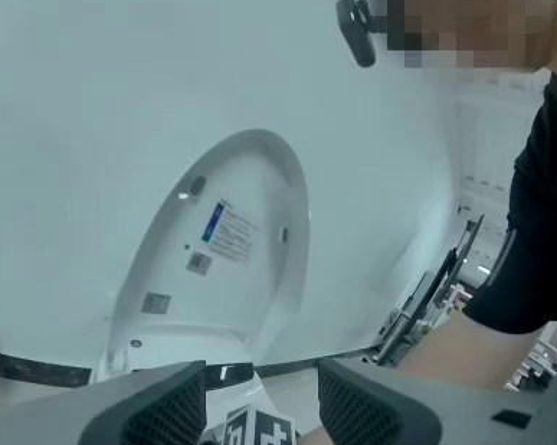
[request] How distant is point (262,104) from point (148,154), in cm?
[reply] 32.2 cm.
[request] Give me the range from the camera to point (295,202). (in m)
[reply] 0.556 m.
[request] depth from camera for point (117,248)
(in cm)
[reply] 35.9 cm.
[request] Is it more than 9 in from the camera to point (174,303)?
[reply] Yep.
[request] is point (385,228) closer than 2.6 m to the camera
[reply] Yep.
